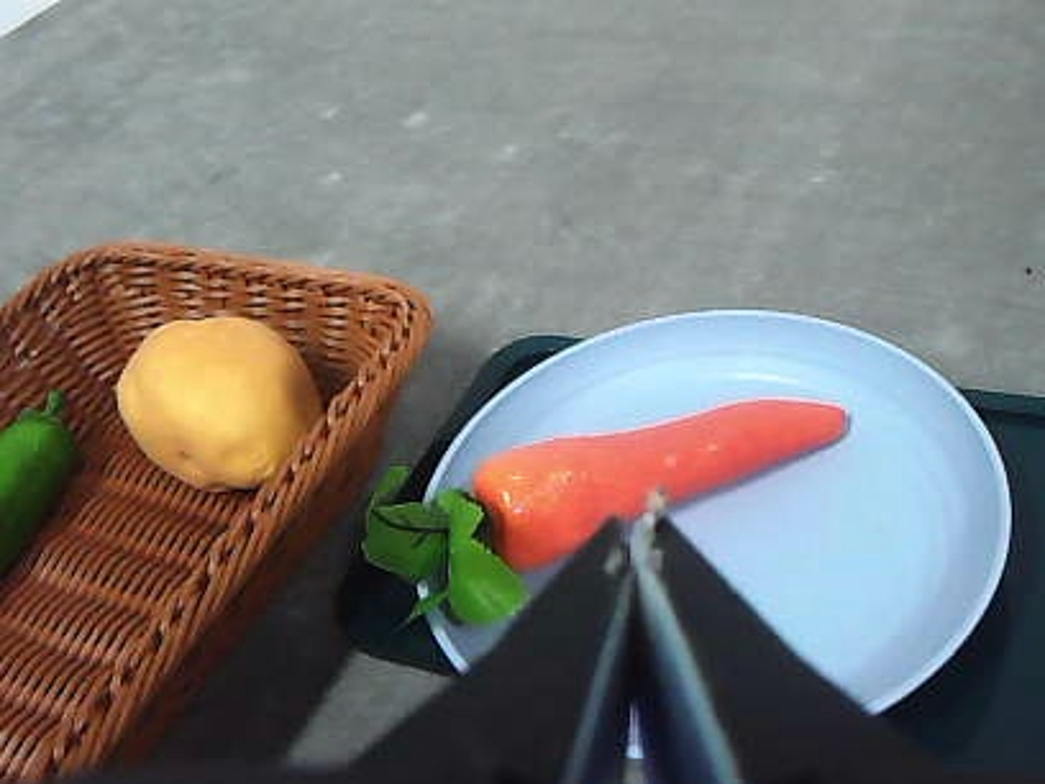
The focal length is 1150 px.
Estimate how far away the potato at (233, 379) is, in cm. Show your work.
True span ≈ 6.6 cm
Edge pixels: (162, 468), (273, 330)
Apparent span = √((273 − 162)² + (468 − 330)²) = 177 px
Depth = focal length × true span / apparent span = 1150 × 6.6 / 177 = 42.9 cm
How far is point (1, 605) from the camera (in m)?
0.437
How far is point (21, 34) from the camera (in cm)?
92.1
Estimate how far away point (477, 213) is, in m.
0.611
